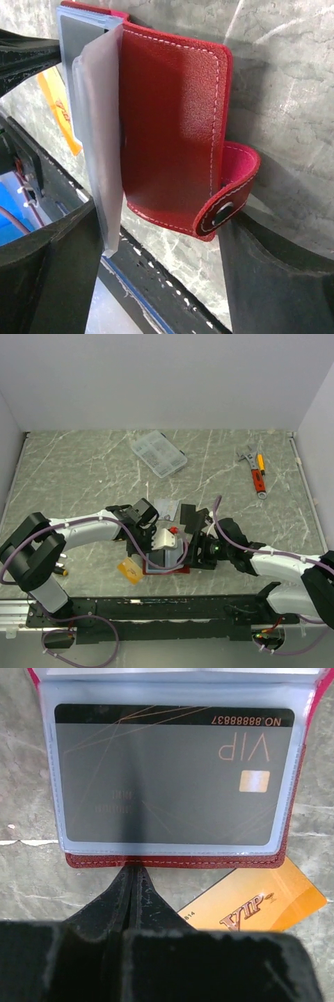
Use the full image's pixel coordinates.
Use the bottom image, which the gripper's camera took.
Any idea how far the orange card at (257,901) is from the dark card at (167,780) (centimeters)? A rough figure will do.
9 cm.

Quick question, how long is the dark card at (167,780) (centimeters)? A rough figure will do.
9 cm.

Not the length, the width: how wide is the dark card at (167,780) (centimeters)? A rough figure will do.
5 cm.

